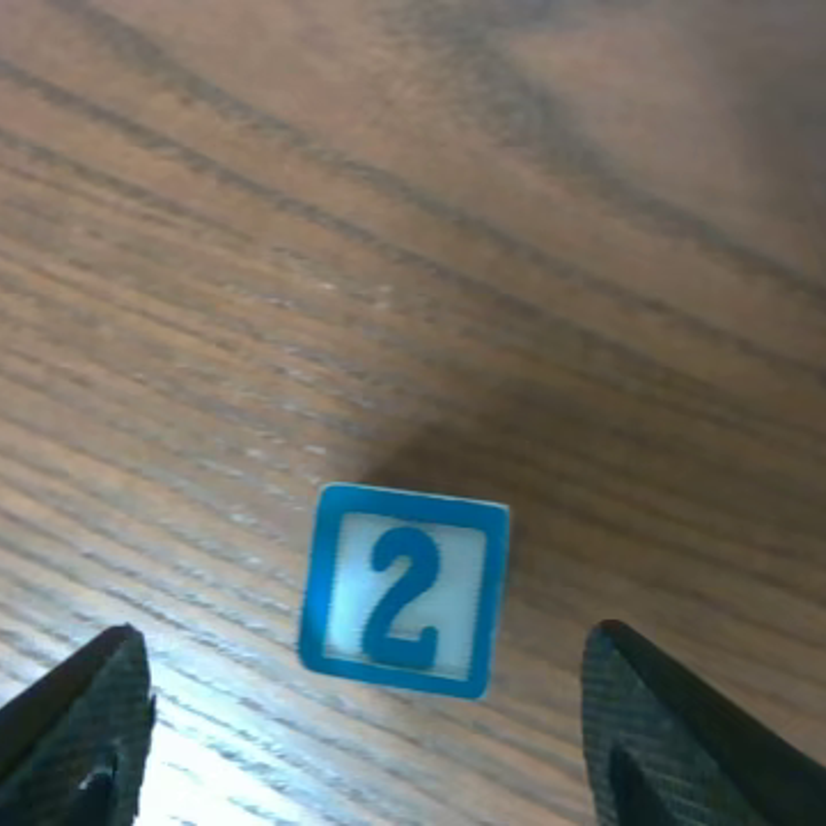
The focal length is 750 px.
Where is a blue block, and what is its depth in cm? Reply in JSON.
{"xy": [404, 583], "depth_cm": 11.1}
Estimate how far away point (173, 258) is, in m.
0.156
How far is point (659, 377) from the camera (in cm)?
14.2
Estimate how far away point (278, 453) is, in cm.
14.8
